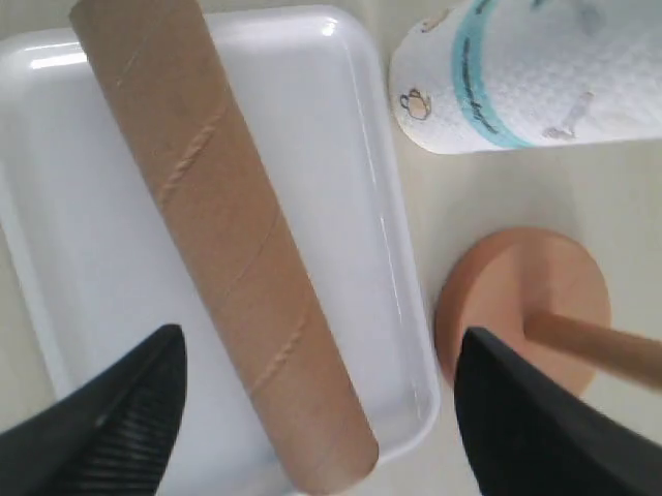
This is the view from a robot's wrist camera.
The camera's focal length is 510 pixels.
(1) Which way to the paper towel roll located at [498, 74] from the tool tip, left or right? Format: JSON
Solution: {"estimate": "right"}
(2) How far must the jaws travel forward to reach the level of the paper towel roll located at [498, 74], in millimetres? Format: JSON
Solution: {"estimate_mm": 125}
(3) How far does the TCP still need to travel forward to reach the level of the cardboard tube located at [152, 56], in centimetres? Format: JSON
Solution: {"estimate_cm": 10.7}
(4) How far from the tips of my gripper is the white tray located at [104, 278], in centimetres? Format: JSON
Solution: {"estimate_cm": 16.6}
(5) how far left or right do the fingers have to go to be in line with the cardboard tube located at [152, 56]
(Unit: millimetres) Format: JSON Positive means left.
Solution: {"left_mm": 66}
